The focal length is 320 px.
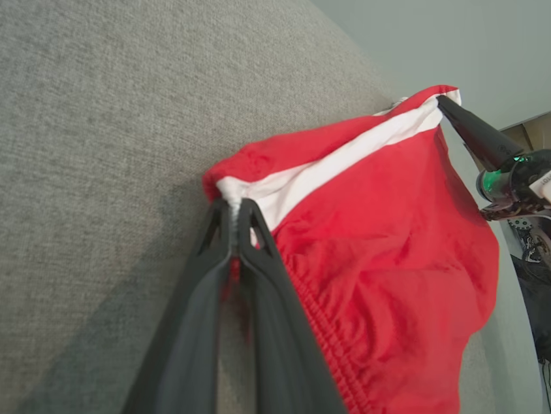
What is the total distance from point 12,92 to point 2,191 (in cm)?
2.9

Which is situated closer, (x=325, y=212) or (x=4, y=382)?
(x=4, y=382)

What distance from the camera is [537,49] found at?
2.472 feet

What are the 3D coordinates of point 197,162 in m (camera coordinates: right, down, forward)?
(-0.030, -0.017, 0.119)

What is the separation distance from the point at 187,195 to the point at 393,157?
18.4 cm

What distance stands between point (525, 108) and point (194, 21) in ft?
3.75

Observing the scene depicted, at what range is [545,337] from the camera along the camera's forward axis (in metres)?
1.80

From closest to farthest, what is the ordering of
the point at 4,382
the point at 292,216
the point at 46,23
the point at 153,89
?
the point at 4,382 → the point at 46,23 → the point at 153,89 → the point at 292,216

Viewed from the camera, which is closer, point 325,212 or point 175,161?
point 175,161

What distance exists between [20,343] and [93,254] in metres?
0.03

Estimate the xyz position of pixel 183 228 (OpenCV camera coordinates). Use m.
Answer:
(-0.032, 0.008, 0.108)

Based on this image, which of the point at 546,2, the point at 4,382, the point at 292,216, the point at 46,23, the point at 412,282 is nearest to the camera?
the point at 4,382

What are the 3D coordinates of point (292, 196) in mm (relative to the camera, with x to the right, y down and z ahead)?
(7, -5, 147)

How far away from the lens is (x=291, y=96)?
0.599 feet

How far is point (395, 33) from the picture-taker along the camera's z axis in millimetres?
669

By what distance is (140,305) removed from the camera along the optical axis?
0.298 feet

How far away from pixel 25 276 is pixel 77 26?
8.3 cm

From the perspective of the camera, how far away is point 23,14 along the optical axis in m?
0.08

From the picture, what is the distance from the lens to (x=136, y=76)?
0.11 metres

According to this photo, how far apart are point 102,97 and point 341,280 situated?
129mm

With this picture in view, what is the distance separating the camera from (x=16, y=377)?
6.5 cm

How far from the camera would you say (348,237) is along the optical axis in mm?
179

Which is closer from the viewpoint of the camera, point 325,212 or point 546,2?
point 325,212
